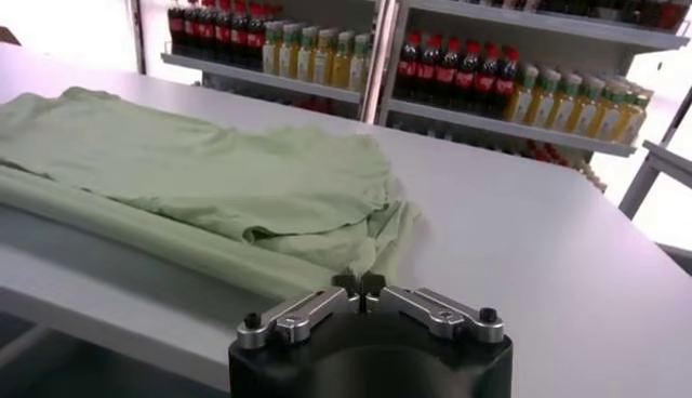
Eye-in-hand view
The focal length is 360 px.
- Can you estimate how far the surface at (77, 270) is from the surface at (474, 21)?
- Roughly 161.0cm
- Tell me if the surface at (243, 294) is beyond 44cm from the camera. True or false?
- False
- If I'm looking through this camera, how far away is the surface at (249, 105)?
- Roughly 69.6cm
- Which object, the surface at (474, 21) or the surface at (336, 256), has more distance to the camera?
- The surface at (474, 21)
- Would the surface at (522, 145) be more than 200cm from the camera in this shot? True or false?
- False
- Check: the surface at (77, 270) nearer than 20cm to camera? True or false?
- False
